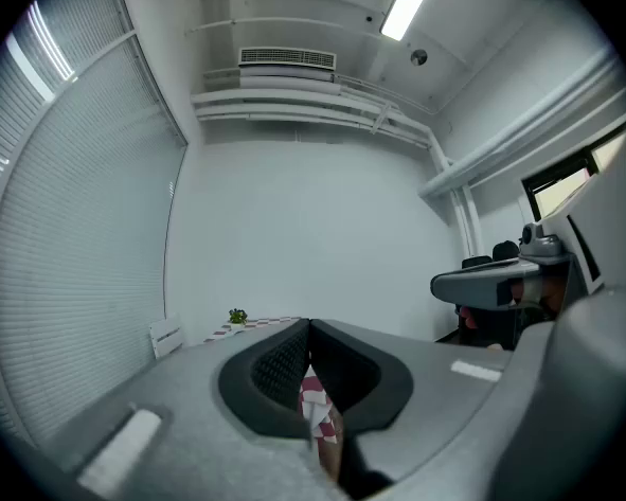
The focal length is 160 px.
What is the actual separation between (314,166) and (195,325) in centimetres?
189.1

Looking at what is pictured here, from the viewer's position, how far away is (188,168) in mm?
1125

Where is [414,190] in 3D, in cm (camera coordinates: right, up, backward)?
(132.2, 77.3, -179.8)

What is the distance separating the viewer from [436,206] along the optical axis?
1.847 m

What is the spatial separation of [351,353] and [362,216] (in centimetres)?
162.8

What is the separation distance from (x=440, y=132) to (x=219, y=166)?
2894 mm

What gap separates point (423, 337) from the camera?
1.526 meters

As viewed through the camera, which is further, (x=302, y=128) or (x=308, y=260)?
(x=302, y=128)

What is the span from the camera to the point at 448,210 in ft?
6.135

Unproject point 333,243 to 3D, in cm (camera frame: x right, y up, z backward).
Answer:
(18.6, 6.8, -146.3)

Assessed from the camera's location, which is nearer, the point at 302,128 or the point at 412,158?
the point at 302,128

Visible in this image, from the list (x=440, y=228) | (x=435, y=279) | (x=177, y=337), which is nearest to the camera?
(x=435, y=279)

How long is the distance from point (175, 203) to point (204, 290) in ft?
2.487

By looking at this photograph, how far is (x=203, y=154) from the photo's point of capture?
52.62 inches

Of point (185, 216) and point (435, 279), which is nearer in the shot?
point (435, 279)

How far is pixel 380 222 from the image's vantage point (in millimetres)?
1603

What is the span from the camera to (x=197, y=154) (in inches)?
49.40

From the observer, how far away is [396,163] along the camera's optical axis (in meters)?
1.807

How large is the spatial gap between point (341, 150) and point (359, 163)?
0.257 meters

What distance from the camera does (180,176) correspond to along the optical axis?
1.027 metres

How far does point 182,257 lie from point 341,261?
4.603 feet

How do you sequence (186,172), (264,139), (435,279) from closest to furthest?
(435,279), (186,172), (264,139)

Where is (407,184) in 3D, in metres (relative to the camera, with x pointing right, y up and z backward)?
(1.206, 0.829, -1.783)
